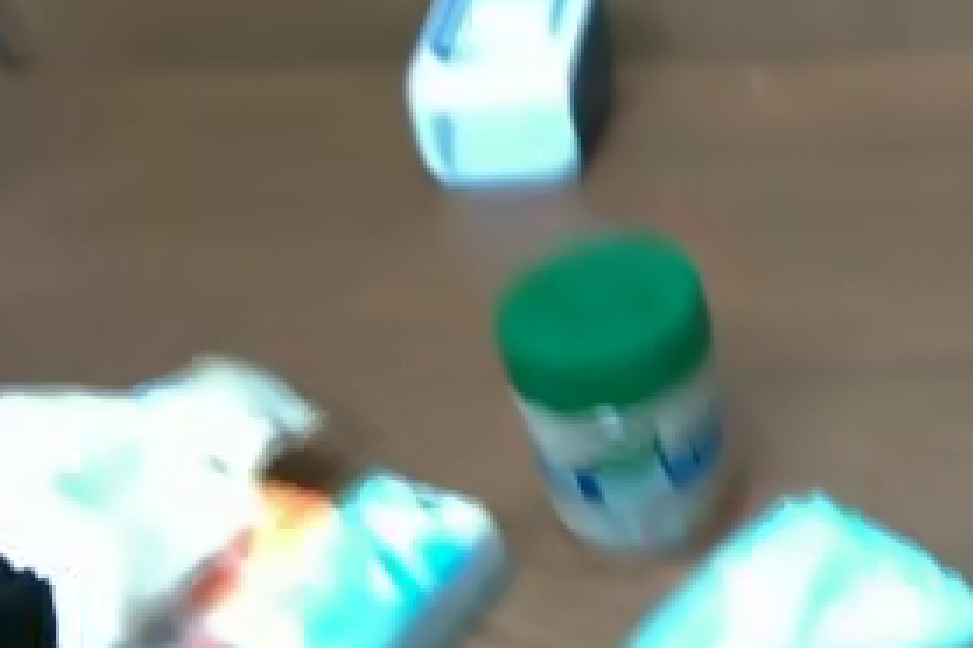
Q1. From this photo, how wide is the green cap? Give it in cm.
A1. 6.2

